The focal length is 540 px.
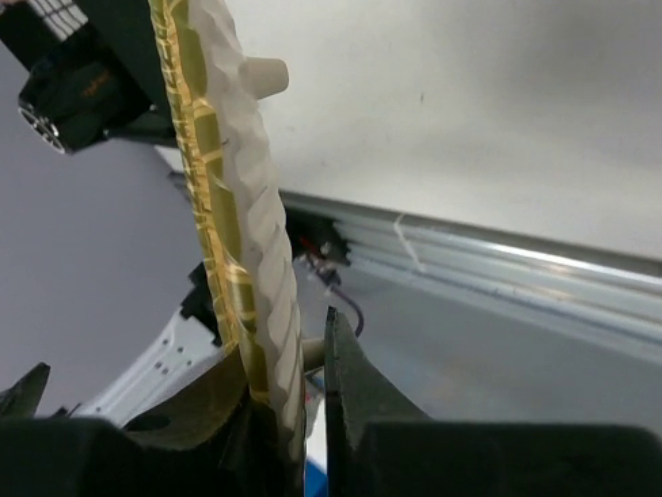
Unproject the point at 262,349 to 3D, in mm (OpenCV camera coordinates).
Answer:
(-12, 17, 89)

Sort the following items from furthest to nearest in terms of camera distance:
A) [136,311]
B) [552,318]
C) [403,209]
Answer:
[136,311]
[403,209]
[552,318]

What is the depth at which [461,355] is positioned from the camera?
587mm

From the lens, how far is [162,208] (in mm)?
842

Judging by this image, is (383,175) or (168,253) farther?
(168,253)

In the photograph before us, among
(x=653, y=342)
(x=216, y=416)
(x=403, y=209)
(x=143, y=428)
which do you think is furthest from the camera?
(x=403, y=209)

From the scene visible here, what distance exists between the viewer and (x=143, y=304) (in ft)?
2.787

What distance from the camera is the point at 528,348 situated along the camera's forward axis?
466 millimetres

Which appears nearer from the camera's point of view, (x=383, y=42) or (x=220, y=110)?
(x=220, y=110)

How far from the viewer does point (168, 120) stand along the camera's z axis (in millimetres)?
421

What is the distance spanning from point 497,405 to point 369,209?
31.7 cm

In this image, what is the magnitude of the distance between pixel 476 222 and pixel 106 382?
685 mm

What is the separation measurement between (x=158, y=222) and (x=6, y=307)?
24.4 centimetres

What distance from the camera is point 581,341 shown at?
1.315 ft

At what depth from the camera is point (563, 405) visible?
1.665 feet

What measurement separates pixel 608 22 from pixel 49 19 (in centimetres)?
57.2

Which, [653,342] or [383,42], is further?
[653,342]

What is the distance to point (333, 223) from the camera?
1.796 ft

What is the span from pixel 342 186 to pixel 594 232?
226 millimetres

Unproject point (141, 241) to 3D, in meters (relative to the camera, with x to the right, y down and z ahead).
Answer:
(-0.297, -0.012, 0.830)

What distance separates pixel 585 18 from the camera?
8.53 inches

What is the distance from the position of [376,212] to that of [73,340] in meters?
0.560

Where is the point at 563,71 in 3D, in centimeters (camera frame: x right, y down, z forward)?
(10.5, -8.0, 24.2)
